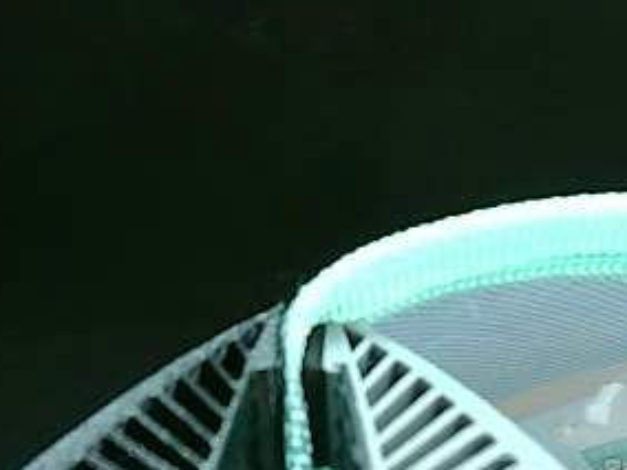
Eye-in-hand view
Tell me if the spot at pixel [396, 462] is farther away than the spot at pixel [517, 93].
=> nope
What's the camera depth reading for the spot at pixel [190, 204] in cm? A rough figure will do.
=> 33 cm
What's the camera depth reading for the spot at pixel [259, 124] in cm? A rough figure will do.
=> 33 cm
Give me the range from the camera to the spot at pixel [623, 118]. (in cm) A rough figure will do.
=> 33 cm
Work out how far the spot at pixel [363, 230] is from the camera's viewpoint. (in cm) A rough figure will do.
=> 32 cm
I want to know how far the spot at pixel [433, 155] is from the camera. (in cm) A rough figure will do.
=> 33 cm
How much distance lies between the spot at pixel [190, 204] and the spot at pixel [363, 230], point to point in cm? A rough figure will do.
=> 6 cm
